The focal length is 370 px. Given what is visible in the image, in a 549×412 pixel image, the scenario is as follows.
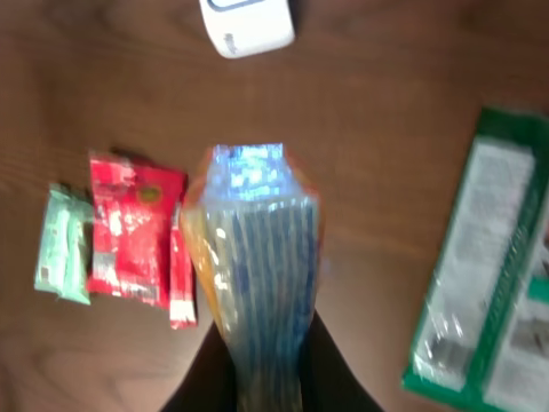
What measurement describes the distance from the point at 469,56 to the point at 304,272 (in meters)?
0.407

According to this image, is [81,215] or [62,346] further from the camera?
[62,346]

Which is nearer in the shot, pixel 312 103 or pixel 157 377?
pixel 312 103

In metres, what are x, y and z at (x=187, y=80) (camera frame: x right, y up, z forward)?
(-0.107, 0.152, 0.446)

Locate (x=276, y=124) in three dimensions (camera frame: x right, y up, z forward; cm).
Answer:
(0.2, 9.3, 42.3)

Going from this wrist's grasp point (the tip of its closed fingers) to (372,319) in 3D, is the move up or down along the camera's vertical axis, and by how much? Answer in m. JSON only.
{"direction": "down", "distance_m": 0.087}

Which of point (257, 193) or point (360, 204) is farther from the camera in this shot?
point (360, 204)

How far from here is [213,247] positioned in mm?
67

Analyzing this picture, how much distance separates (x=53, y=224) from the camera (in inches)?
17.54

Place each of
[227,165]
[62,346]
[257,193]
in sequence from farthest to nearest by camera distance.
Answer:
[62,346], [227,165], [257,193]

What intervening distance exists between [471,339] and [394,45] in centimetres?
31.0

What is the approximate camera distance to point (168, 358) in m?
0.442

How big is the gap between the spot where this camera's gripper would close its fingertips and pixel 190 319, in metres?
0.364

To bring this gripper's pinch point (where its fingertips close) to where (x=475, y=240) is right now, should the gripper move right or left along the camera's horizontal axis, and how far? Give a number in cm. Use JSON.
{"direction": "right", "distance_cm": 20.0}

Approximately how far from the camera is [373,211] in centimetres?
40.1

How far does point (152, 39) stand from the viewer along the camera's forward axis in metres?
0.456

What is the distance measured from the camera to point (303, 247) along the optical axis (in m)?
0.068

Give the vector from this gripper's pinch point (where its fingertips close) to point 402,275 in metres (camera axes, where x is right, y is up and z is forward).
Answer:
(0.137, -0.038, 0.299)

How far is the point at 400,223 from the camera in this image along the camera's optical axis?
39.5 cm

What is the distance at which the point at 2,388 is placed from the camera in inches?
19.17

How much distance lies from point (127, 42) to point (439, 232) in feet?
1.426

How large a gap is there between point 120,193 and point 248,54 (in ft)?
0.716

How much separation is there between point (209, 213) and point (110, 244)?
39.7 centimetres

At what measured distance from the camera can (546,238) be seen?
0.349 meters

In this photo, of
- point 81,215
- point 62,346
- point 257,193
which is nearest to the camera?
point 257,193

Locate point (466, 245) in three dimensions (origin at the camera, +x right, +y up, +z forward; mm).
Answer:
(188, -39, 372)

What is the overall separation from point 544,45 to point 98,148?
1.666 feet
